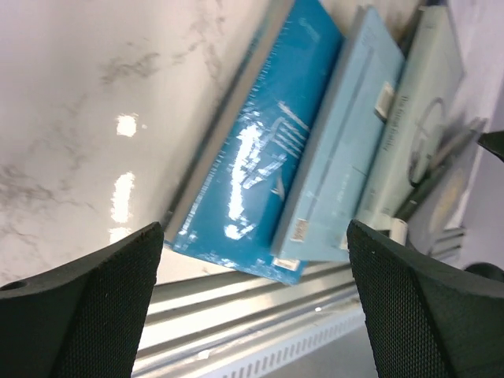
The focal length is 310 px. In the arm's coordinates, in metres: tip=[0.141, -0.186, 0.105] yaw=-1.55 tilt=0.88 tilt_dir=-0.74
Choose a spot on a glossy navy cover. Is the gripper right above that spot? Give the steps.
Glossy navy cover: pixel (228, 227)
Where the gripper would land: (165, 186)
Error right in the image ≈ 0.035 m
Error up in the image ≈ -0.034 m
Image right, in the arm's axes = (cos(yaw), sin(yaw)) = (cos(-1.55), sin(-1.55)) = (0.021, -1.000)
Image up, in the arm's axes = (-sin(yaw), cos(yaw)) = (1.000, 0.021)
Move = error right · image right + error up · image up = 0.035 · (0.021, -1.000) + (-0.034) · (1.000, 0.021) = (-0.033, -0.036) m
Goal = tip + move = (0.141, -0.186) + (-0.033, -0.036) = (0.108, -0.222) m
Length of the move = √((-0.033)² + (-0.036)²) = 0.049 m
Lined up (within 0.02 m)? 0.049 ≥ 0.02, so no
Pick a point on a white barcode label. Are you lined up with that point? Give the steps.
White barcode label: pixel (387, 94)
Where the gripper would land: (165, 186)
Error right in the image ≈ 0.202 m
Error up in the image ≈ 0.065 m
Image right, in the arm's axes = (cos(yaw), sin(yaw)) = (cos(-1.55), sin(-1.55)) = (0.021, -1.000)
Image up, in the arm's axes = (-sin(yaw), cos(yaw)) = (1.000, 0.021)
Move = error right · image right + error up · image up = 0.202 · (0.021, -1.000) + 0.065 · (1.000, 0.021) = (0.069, -0.201) m
Goal = tip + move = (0.141, -0.186) + (0.069, -0.201) = (0.210, -0.387) m
Length of the move = √(0.069² + (-0.201)²) = 0.213 m
Lined up (within 0.02 m)? 0.213 ≥ 0.02, so no
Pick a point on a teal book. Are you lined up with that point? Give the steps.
Teal book: pixel (324, 196)
Where the gripper would land: (165, 186)
Error right in the image ≈ 0.123 m
Error up in the image ≈ -0.022 m
Image right, in the arm's axes = (cos(yaw), sin(yaw)) = (cos(-1.55), sin(-1.55)) = (0.021, -1.000)
Image up, in the arm's axes = (-sin(yaw), cos(yaw)) = (1.000, 0.021)
Move = error right · image right + error up · image up = 0.123 · (0.021, -1.000) + (-0.022) · (1.000, 0.021) = (-0.019, -0.123) m
Goal = tip + move = (0.141, -0.186) + (-0.019, -0.123) = (0.122, -0.309) m
Length of the move = √((-0.019)² + (-0.123)²) = 0.124 m
Lined up (within 0.02 m)? 0.124 ≥ 0.02, so no
